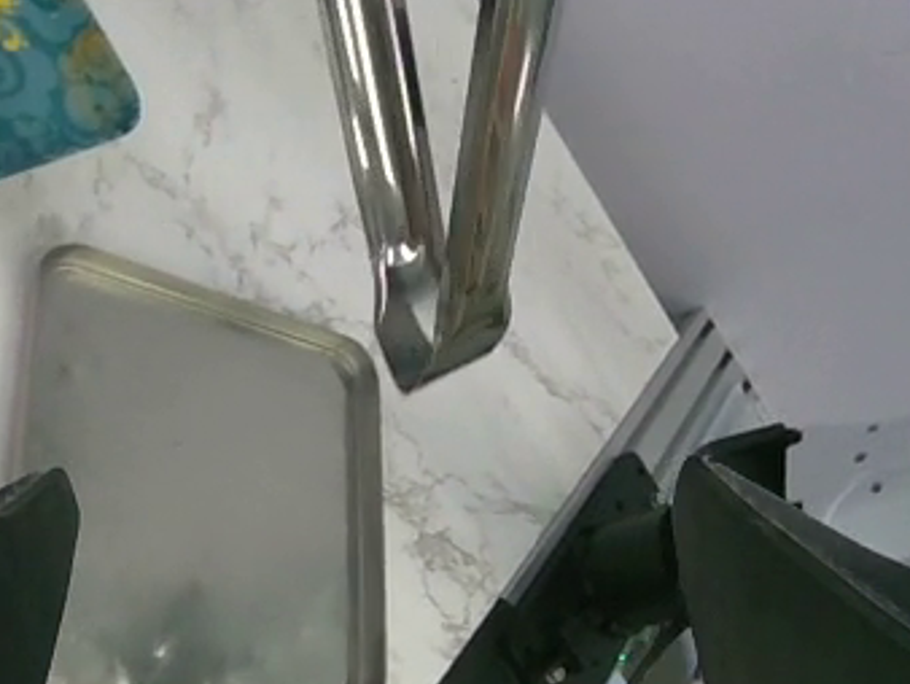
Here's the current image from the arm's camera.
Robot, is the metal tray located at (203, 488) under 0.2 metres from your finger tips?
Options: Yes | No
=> No
